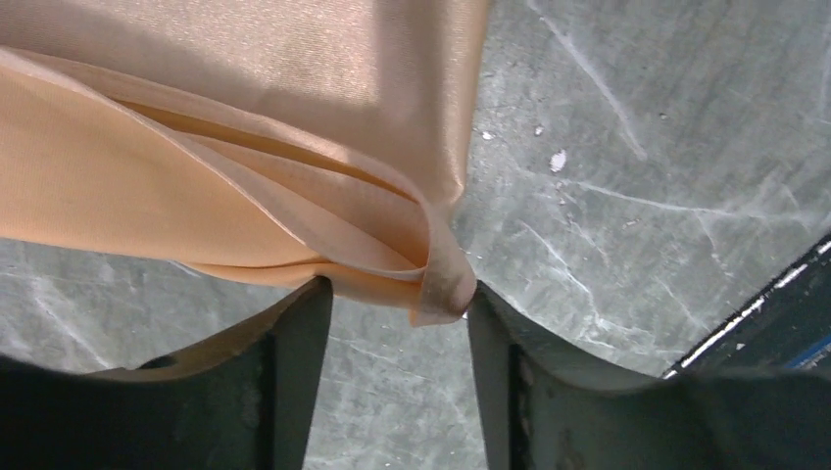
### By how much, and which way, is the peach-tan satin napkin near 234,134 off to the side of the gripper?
left 5.0 cm

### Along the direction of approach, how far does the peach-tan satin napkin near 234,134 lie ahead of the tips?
around 2.6 cm

